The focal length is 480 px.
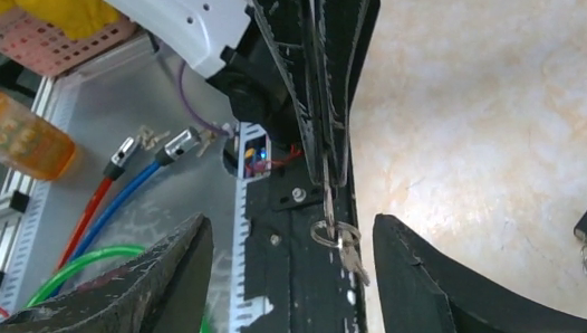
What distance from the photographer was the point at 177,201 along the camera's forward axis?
57.4cm

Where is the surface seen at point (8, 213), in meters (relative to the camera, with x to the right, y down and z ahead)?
(-0.421, 0.070, 0.722)

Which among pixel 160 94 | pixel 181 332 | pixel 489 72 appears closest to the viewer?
pixel 181 332

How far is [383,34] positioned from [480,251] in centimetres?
28.2

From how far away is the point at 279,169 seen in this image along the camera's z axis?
0.51 metres

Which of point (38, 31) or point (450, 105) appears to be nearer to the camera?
point (450, 105)

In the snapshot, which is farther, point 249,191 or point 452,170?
point 249,191

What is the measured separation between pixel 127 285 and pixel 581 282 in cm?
34.5

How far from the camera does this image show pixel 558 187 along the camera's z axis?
1.226ft

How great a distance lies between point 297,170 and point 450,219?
164 mm

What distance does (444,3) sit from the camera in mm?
526

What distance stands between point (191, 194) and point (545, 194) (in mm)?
373

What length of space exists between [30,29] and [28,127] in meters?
0.21

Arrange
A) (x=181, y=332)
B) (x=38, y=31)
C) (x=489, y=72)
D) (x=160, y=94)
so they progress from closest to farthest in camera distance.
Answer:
(x=181, y=332), (x=489, y=72), (x=160, y=94), (x=38, y=31)

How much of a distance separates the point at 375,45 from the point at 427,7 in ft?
0.23

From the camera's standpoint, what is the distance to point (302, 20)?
141mm

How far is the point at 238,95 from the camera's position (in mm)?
425

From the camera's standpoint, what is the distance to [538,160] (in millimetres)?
392

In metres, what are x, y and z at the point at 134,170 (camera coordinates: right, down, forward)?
(-0.207, 0.005, 0.636)

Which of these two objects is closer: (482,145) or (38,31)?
(482,145)

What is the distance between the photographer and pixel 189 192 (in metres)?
0.57

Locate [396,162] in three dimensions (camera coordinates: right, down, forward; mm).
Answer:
(99, -4, 460)

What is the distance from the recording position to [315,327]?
0.42 metres
